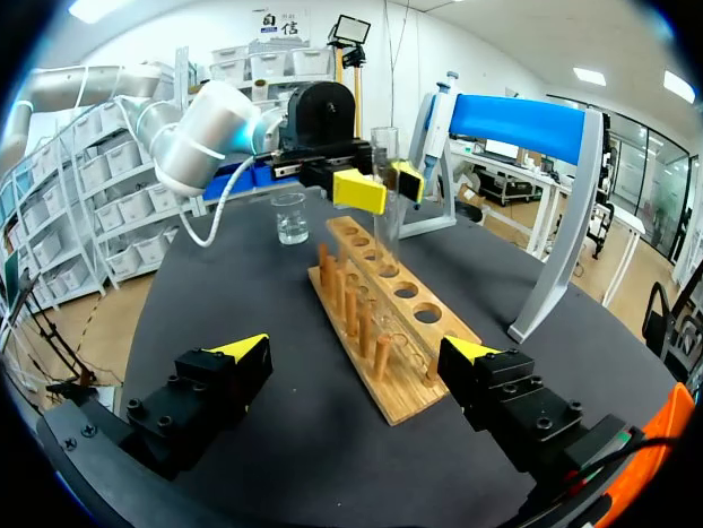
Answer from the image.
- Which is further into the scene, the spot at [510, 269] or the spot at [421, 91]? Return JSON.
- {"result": "spot at [421, 91]"}
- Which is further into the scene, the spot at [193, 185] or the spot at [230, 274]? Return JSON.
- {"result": "spot at [230, 274]"}
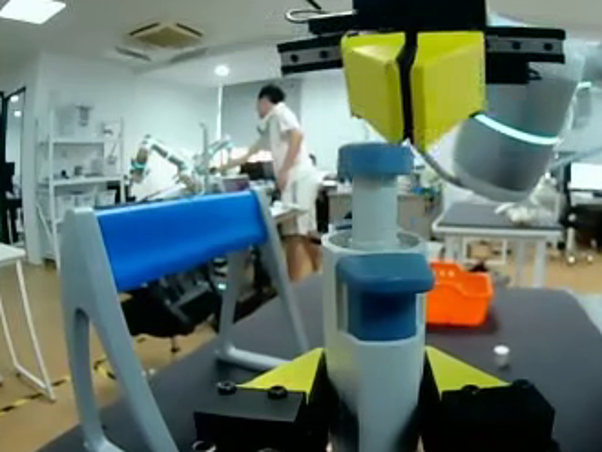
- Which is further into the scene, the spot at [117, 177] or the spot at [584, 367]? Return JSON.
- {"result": "spot at [117, 177]"}
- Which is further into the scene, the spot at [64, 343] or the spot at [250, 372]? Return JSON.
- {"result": "spot at [64, 343]"}
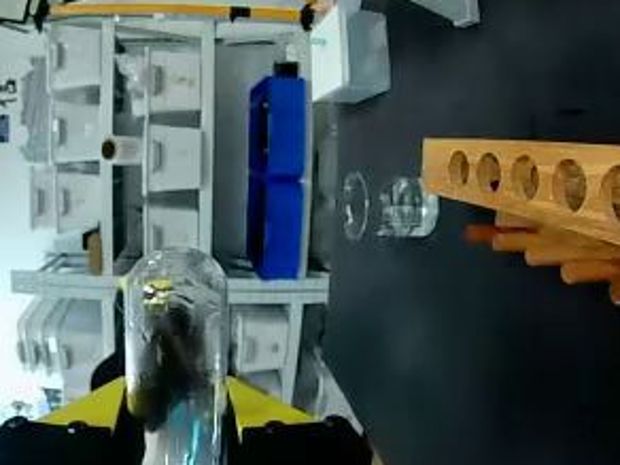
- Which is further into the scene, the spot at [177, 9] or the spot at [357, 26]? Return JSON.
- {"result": "spot at [177, 9]"}
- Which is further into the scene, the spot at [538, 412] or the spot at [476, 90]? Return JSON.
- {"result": "spot at [476, 90]"}
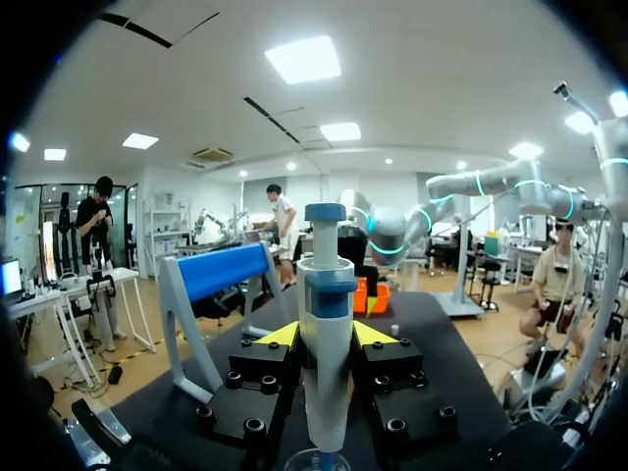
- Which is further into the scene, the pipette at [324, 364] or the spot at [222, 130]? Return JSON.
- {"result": "spot at [222, 130]"}
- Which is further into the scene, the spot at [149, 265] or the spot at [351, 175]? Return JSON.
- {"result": "spot at [351, 175]"}
